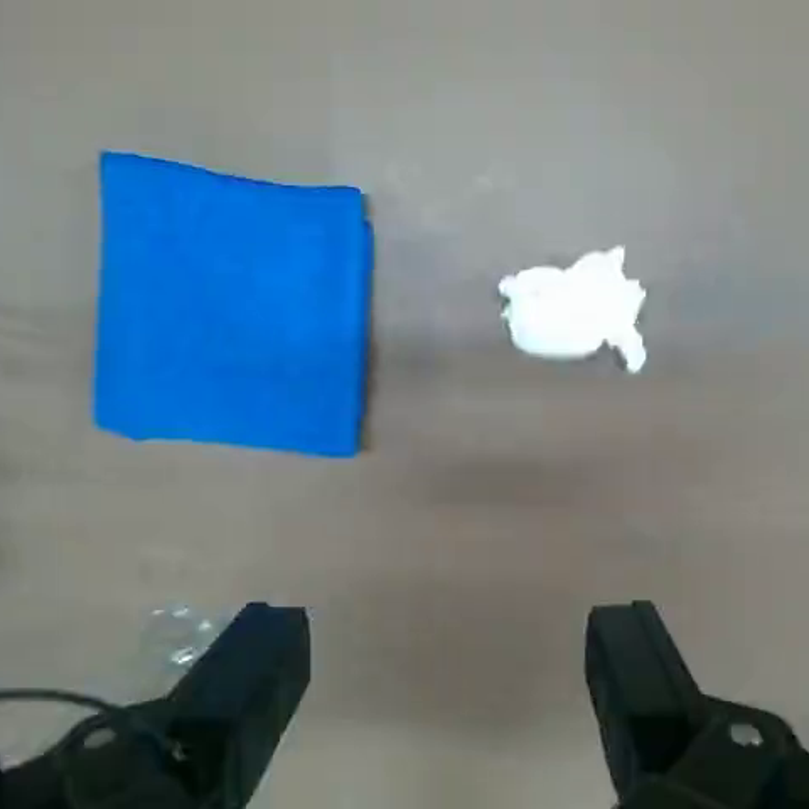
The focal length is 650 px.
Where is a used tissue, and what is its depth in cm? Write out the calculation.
Position in the image: (572, 312)
Edge pixels: (509, 333), (640, 307)
Span in pixels = √((640 − 509)² + (333 − 307)²) = 134 px
Physical span ≈ 9.2 cm
Depth = focal length × physical span ÷ span in pixels = 650 × 9.2 ÷ 134 = 44.6 cm
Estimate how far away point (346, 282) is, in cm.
42.9
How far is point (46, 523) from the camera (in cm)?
49.3
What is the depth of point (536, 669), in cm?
52.1
